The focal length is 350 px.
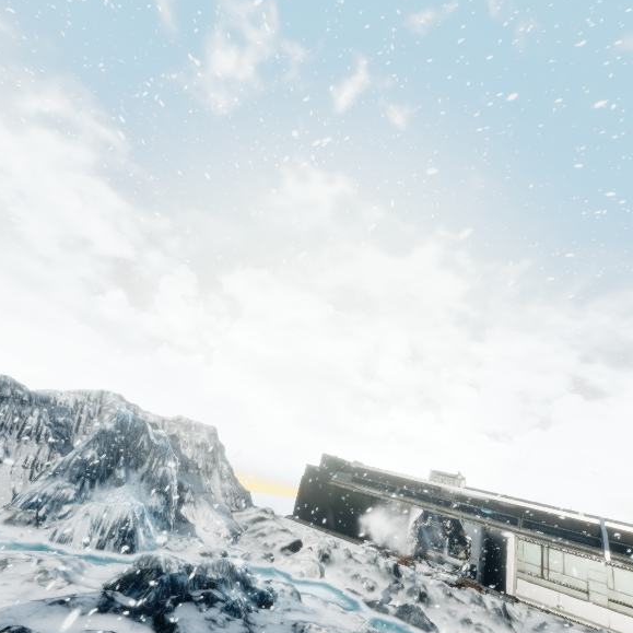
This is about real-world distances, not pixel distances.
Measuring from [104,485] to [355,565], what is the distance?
42.6 ft

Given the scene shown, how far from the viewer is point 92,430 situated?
21.5 m

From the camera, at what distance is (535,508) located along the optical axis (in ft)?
65.8

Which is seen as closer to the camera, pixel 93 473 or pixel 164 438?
pixel 93 473

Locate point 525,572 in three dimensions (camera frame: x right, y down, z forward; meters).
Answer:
(10.50, 12.95, 16.75)

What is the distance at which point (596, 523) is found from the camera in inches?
722

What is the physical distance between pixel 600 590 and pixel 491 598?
197 inches

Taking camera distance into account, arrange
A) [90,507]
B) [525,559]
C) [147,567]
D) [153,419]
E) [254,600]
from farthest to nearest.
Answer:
1. [153,419]
2. [525,559]
3. [90,507]
4. [254,600]
5. [147,567]

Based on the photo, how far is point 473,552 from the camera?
1796cm

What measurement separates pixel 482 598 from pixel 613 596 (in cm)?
592

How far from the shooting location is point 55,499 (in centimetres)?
1510

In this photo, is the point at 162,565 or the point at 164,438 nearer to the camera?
the point at 162,565

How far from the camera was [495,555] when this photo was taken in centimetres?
1778

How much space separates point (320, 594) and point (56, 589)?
10255mm

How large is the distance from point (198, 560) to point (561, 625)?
15.4 metres

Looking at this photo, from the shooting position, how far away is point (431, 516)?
27359mm

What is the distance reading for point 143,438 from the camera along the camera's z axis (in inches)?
827

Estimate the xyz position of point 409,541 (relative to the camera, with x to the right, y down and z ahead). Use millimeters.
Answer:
(5459, 13293, 19774)

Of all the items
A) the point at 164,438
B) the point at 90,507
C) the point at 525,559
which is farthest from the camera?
the point at 164,438

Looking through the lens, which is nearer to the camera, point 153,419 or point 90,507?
point 90,507

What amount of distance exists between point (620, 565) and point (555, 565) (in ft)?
8.50

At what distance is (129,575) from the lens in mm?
10118

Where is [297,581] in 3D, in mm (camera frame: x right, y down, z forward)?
(-803, 11948, 15245)
